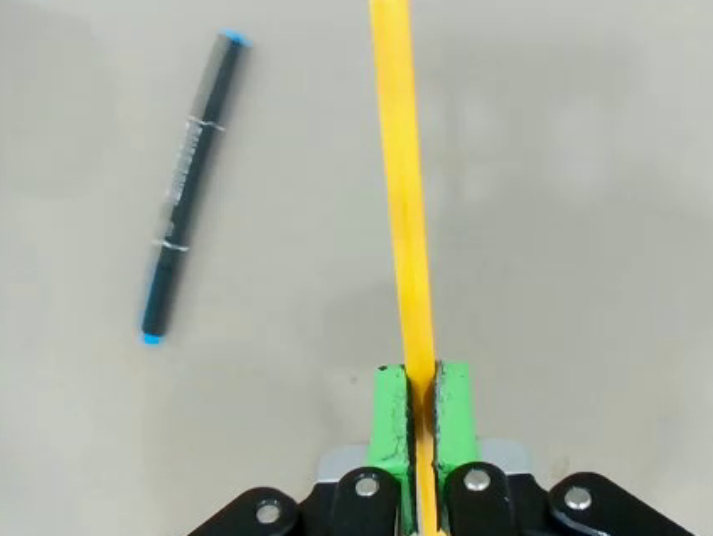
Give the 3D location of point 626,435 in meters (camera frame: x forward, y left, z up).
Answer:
(0.237, -0.114, -0.073)

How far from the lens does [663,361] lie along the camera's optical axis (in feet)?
0.744

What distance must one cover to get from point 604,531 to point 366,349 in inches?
6.50

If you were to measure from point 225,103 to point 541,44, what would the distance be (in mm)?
122

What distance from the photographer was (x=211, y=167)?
23.7 cm

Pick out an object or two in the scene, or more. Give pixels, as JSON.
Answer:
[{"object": "orange pencil", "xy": [407, 187]}]

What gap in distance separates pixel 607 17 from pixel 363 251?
129mm

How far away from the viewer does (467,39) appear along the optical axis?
0.686 ft

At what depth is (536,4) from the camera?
0.201m

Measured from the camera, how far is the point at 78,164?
24.7 centimetres

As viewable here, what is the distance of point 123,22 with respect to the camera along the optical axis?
22.8cm

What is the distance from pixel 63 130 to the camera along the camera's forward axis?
24.4cm

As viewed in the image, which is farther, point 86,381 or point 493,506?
point 86,381

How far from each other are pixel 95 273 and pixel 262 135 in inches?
3.96

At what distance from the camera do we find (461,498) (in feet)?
0.321

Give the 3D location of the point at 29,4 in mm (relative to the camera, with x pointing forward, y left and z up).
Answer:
(232, 151, 118)

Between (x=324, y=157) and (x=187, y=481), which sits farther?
(x=187, y=481)
